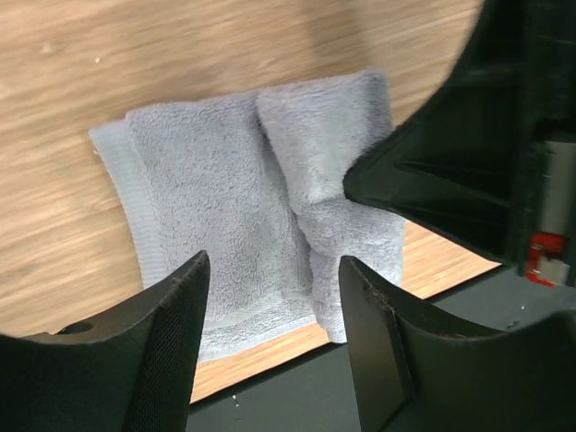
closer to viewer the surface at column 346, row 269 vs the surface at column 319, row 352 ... the surface at column 346, row 269
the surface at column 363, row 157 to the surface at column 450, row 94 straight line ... 5.5 centimetres
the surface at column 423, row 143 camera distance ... 13.1 centimetres
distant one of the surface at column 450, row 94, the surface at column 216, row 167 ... the surface at column 216, row 167
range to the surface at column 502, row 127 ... 10.7 centimetres
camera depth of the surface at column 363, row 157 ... 16.1 centimetres
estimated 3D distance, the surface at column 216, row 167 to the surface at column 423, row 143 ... 9.7 centimetres
